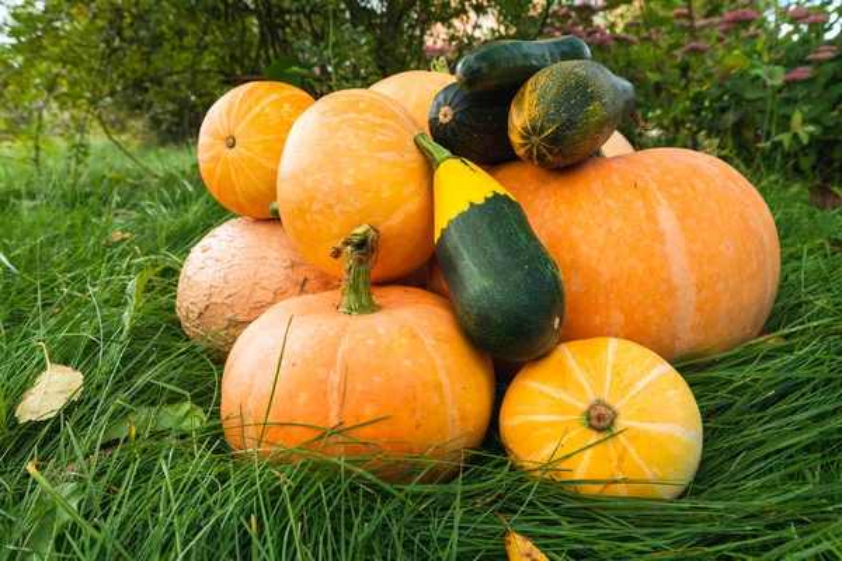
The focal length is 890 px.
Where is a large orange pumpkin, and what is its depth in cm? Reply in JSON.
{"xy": [656, 247], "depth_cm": 102.7}
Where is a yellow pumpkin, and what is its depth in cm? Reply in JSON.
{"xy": [604, 420], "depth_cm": 88.2}
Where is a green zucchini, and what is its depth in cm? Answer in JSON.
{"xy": [491, 260], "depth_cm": 94.2}
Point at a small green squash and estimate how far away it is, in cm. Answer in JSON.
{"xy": [569, 112], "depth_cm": 97.7}
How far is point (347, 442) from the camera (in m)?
0.87
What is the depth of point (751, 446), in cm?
95.0
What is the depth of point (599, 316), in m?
1.04
